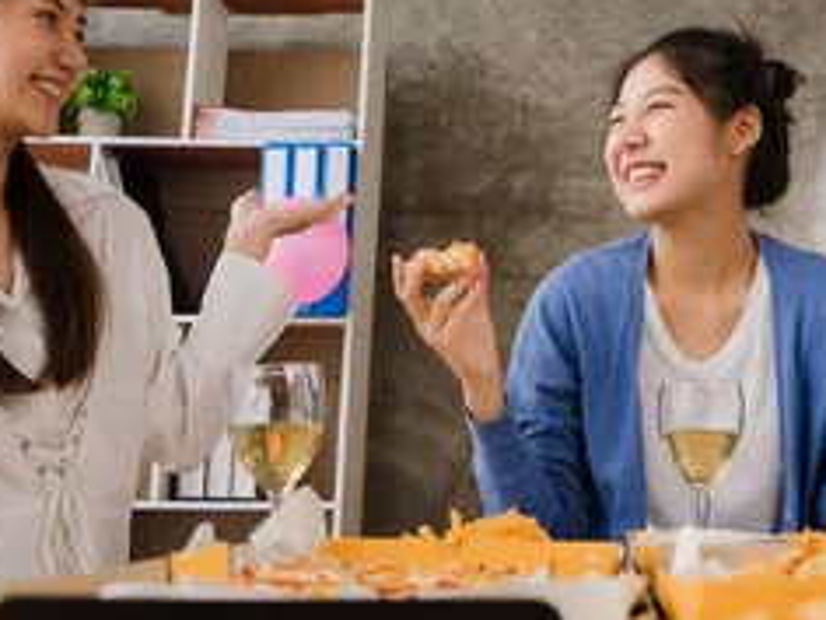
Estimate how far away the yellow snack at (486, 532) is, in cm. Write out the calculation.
Opposite edges: (401, 536), (549, 536)
True size ≈ 13.5 cm
Size in pixels = 549 − 401 = 148 px
Focal length ≈ 1540 px
Distance = focal length × true size ÷ size in pixels = 1540 × 13.5 ÷ 148 = 140.5 cm
